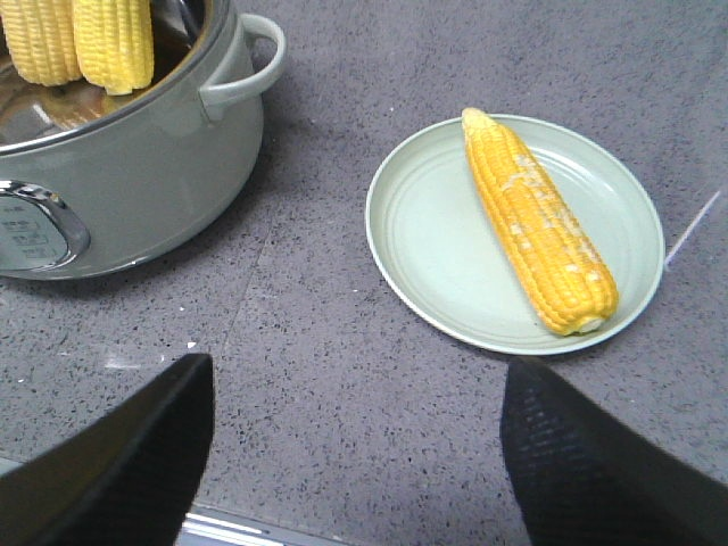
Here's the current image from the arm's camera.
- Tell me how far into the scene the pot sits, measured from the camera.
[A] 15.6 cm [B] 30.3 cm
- B
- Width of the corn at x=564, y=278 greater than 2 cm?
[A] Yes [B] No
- A
